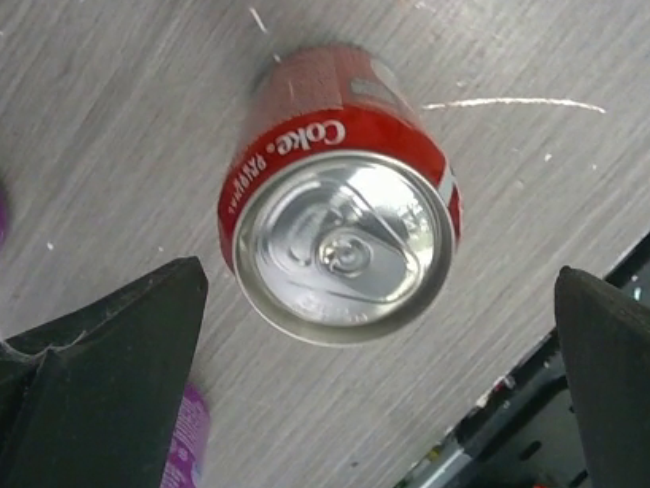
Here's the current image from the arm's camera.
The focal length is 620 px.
<question>distance camera the can seen at (340,216)
A) 10.6 inches
B) 3.2 inches
C) 5.9 inches</question>
<answer>C)</answer>
<question>how far between the can seen at (340,216) and the spot at pixel (614,61)
A) 3.9 inches
B) 6.6 inches</question>
<answer>B)</answer>
<question>Determine the distance from the spot at pixel (92,239) to the spot at pixel (312,410).
A) 5.4 inches
B) 2.5 inches</question>
<answer>A)</answer>
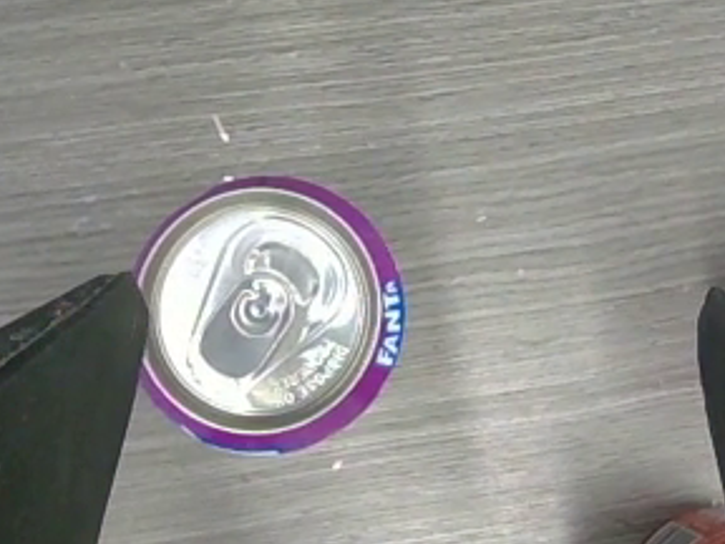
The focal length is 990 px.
<question>distance camera the upright purple soda can seen at (270,313)
A) 4.7 inches
B) 8.6 inches</question>
<answer>B)</answer>
<question>how far between the spot at pixel (628,474) and the spot at pixel (174,512)
A) 1.4 inches
B) 0.7 inches
C) 5.8 inches
D) 2.8 inches</question>
<answer>C)</answer>
<question>Determine the distance from the upright purple soda can seen at (270,313) to the spot at pixel (164,361). Answer in inches.</question>
<answer>1.0 inches.</answer>
